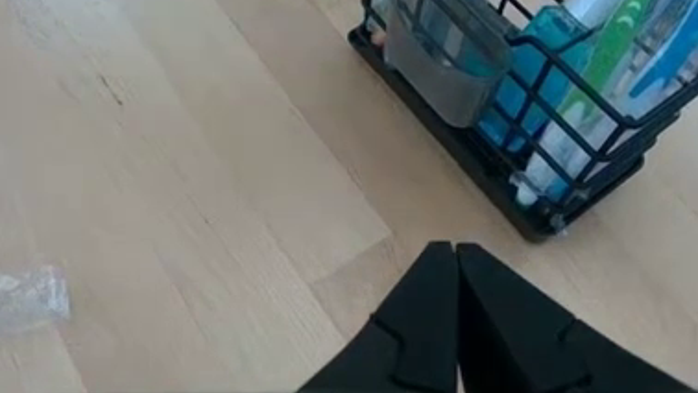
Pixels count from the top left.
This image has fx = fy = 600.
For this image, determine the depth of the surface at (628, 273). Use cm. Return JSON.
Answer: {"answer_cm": 28}
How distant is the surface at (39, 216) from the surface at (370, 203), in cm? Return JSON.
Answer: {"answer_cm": 15}
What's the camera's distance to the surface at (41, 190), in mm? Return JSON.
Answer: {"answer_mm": 282}
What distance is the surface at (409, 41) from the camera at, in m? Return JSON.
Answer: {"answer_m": 0.24}
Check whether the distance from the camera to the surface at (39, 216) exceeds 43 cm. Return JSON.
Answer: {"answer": false}
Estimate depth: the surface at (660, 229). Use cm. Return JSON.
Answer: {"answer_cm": 29}
